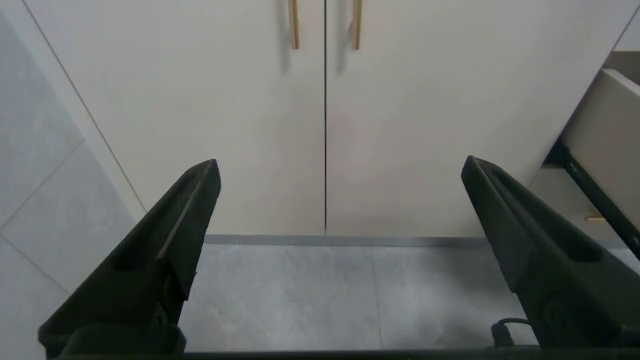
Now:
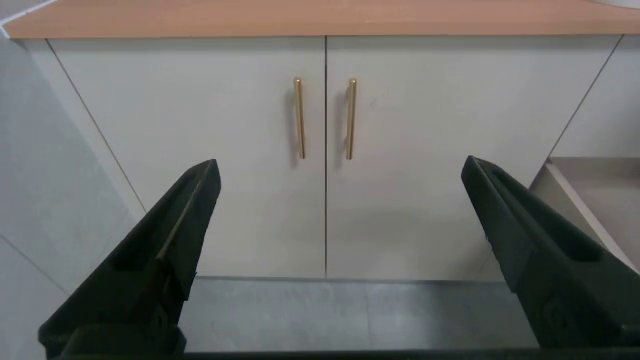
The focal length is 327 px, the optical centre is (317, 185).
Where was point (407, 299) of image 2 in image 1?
[420, 263]
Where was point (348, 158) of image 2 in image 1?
[354, 49]
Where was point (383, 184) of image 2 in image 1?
[397, 97]
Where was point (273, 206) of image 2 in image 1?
[261, 131]
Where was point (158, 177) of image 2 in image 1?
[117, 89]
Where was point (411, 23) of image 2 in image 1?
out of view
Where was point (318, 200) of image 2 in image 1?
[316, 122]
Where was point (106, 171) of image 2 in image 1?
[52, 81]
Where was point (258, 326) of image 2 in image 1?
[247, 293]
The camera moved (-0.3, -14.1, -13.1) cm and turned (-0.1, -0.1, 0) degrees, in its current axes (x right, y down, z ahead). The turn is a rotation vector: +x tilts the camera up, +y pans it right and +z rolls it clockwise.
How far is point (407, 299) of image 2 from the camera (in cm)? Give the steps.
Same point in image 1: (420, 263)
Lens distortion: small
With the camera's turn undone = (420, 263) rotated by (0.1, 0.1, 0) degrees = (421, 262)
Shift in y = 262 - 299 = -37 px
Pixels from centre = 262 - 185 = 77 px
Depth = (focal length × move down - pixels from centre × move ahead) / shift = (327 × (-14.1) - 77 × (-13.1)) / (-37) = (-4610.7 - (-1008.7)) / (-37) = -3602 / (-37) = 97.4 cm
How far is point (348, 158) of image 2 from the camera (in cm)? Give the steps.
Same point in image 1: (354, 49)
Lens distortion: small
With the camera's turn undone = (354, 49) rotated by (0.1, 0.1, 0) degrees = (355, 48)
Shift in y = 48 - 158 = -110 px
Pixels from centre = 48 - 185 = -137 px
Depth = (focal length × move down - pixels from centre × move ahead) / shift = (327 × (-14.1) - (-137) × (-13.1)) / (-110) = (-4610.7 - 1794.7) / (-110) = -6405.4 / (-110) = 58.2 cm
